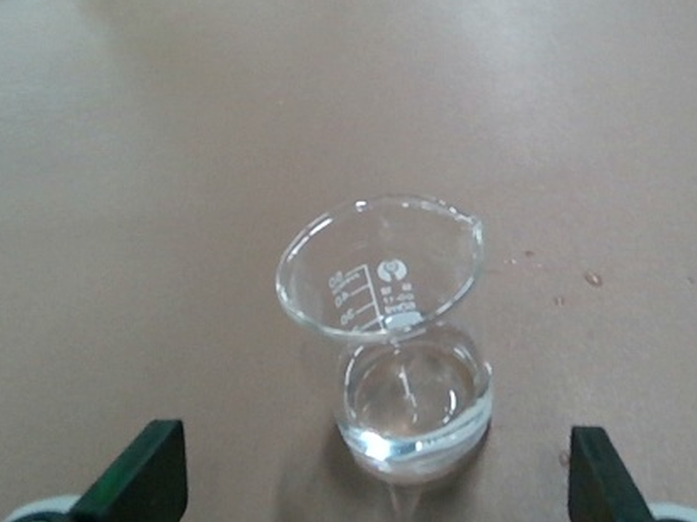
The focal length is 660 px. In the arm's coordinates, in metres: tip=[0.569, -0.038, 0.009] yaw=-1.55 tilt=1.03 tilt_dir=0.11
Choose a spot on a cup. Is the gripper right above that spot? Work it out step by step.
Cup: pixel (375, 277)
Where the gripper would land: (390, 459)
Offset right in the image ≈ -0.006 m
Offset up in the image ≈ 0.062 m
Image right, in the arm's axes = (cos(yaw), sin(yaw)) = (cos(-1.55), sin(-1.55)) = (0.021, -1.000)
Image up, in the arm's axes = (-sin(yaw), cos(yaw)) = (1.000, 0.021)
Move = offset right · image right + offset up · image up = -0.006 · (0.021, -1.000) + 0.062 · (1.000, 0.021) = (0.062, 0.007) m
New position = tip + move = (0.569, -0.038) + (0.062, 0.007) = (0.631, -0.031) m
Distance to move = √(0.062² + 0.007²) = 0.062 m
Lined up (within 0.02 m)? 0.062 ≥ 0.02, so no
